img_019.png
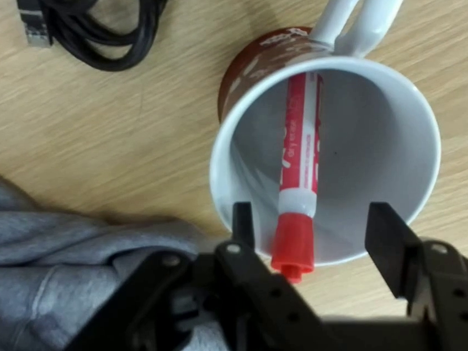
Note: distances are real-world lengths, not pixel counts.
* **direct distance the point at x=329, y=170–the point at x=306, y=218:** 80 millimetres
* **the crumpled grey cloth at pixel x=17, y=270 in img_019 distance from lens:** 224 millimetres
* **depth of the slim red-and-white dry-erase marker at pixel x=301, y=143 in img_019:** 176 millimetres
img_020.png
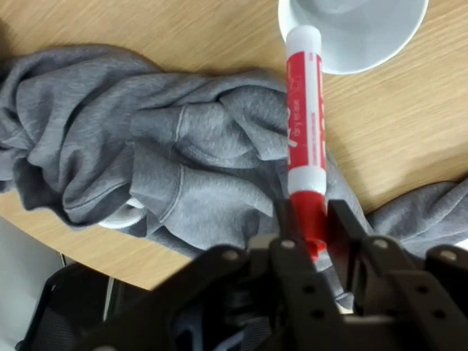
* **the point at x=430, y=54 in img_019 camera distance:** 227 millimetres
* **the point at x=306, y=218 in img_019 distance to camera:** 165 millimetres
